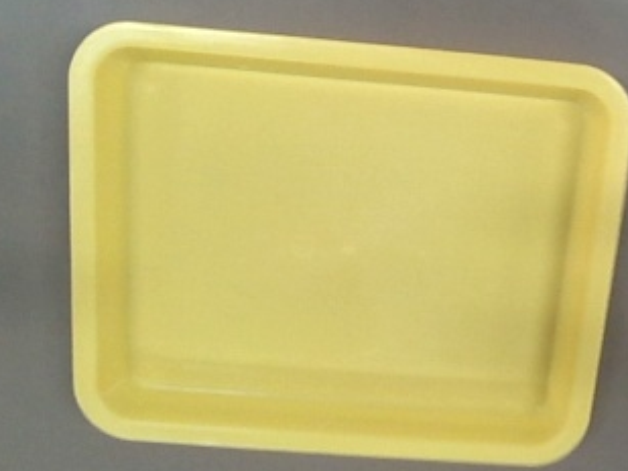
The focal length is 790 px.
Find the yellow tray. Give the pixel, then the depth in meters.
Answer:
[98,238], 0.512 meters

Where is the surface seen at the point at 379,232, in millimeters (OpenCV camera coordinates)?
(43, -2, 510)

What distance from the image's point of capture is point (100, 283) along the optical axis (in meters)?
0.52

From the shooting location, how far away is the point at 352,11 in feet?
1.57

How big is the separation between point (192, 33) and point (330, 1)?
0.08 m

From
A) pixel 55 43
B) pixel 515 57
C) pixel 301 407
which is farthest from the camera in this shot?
pixel 301 407

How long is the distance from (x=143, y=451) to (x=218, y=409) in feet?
0.22

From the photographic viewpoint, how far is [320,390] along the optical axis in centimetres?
54.4

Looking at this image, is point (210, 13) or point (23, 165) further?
point (23, 165)

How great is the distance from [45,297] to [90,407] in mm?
78

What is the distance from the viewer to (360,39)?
0.48 meters

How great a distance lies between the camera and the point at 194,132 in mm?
508

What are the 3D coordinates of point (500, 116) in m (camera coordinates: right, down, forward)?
(0.117, -0.075, 0.481)

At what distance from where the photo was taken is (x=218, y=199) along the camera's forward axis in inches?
20.37

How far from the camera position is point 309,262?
0.52 meters

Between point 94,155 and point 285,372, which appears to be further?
point 285,372

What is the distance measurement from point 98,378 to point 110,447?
6.4cm

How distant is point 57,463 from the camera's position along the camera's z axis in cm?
57.9
